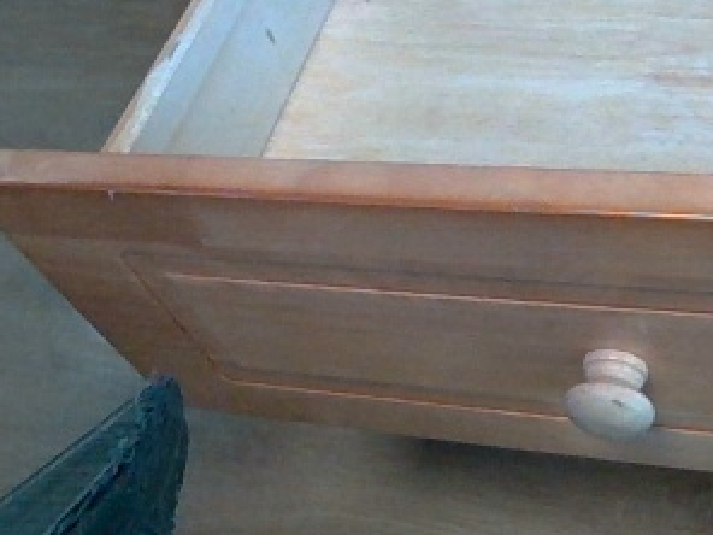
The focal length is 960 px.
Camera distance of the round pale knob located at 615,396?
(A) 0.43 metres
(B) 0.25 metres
B

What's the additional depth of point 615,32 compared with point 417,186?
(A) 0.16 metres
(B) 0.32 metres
A

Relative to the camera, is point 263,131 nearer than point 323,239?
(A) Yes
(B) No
B

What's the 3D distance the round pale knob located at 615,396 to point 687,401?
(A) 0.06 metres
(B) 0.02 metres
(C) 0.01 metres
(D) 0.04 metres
D

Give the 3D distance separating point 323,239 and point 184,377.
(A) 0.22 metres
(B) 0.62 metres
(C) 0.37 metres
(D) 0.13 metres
D

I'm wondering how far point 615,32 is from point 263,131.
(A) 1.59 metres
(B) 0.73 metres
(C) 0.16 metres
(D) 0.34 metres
C

